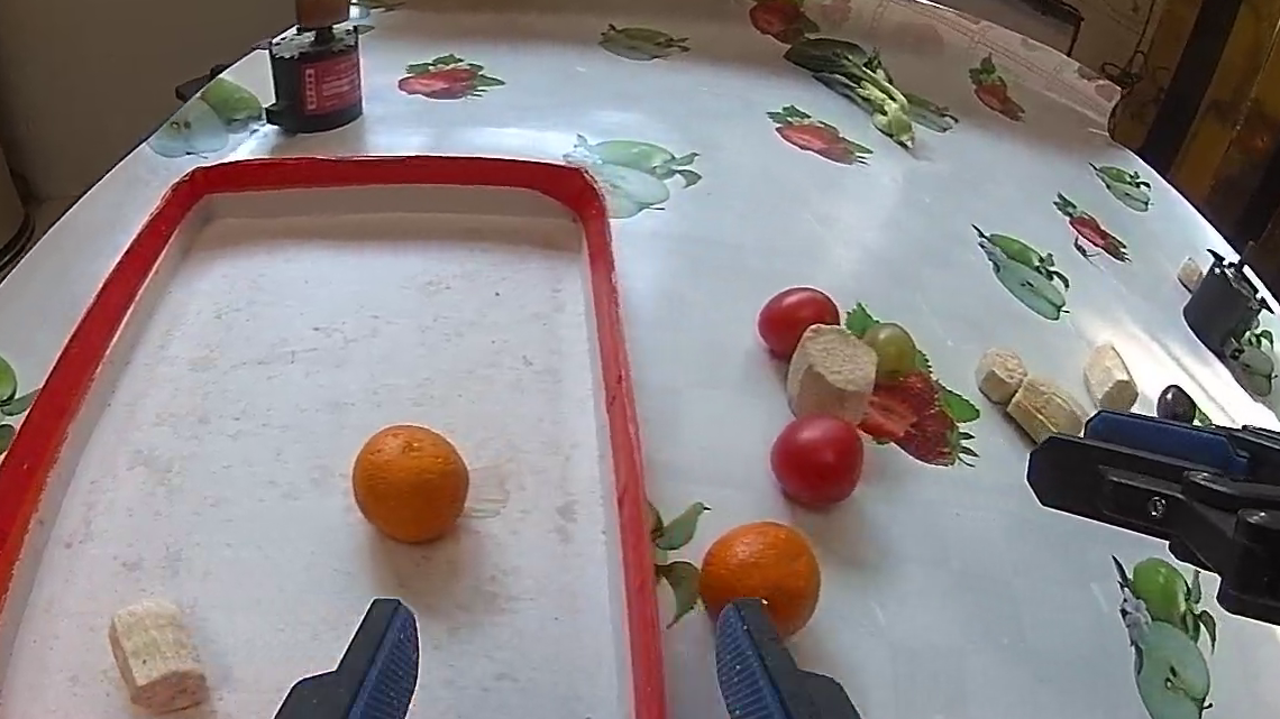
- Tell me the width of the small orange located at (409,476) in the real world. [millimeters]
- 35 mm
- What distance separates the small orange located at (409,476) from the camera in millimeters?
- 193 mm
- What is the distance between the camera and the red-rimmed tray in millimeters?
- 272 mm
